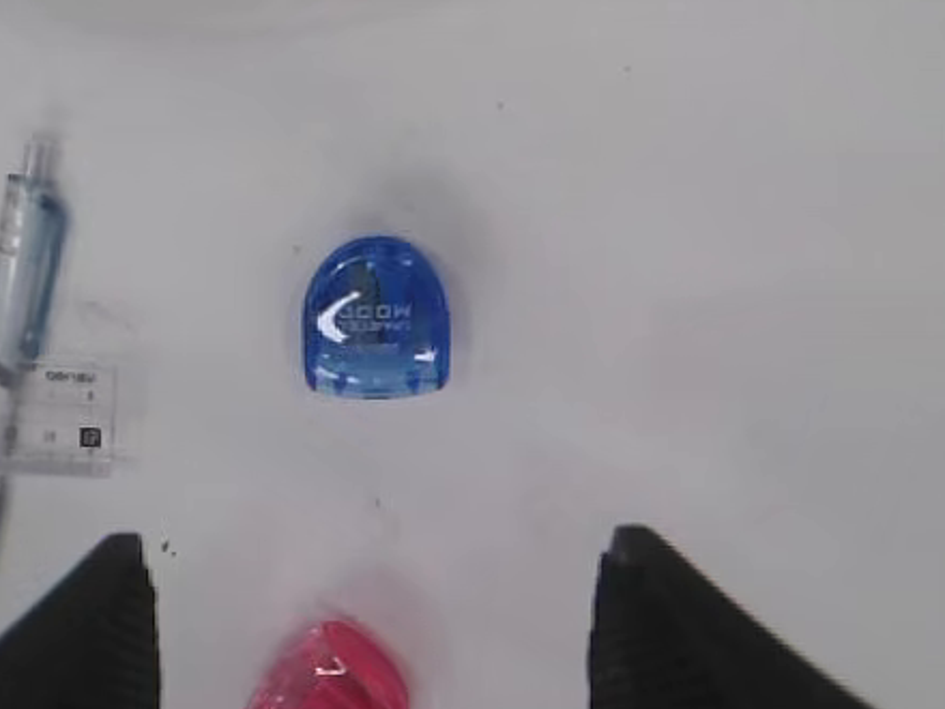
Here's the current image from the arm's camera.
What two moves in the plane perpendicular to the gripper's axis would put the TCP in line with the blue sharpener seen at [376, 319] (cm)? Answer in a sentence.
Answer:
It's 0.4 cm to the right and 2.7 cm down in the gripper's frame.
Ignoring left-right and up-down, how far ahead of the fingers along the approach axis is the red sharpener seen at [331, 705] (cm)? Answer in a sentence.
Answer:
In the pointing direction, the distance still to close between the jaws and the red sharpener seen at [331, 705] is 10.7 cm.
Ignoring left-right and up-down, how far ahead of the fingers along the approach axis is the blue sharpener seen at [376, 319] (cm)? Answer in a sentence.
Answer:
In the pointing direction, the distance still to close between the jaws and the blue sharpener seen at [376, 319] is 13.3 cm.
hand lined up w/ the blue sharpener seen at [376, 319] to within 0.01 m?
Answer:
No.
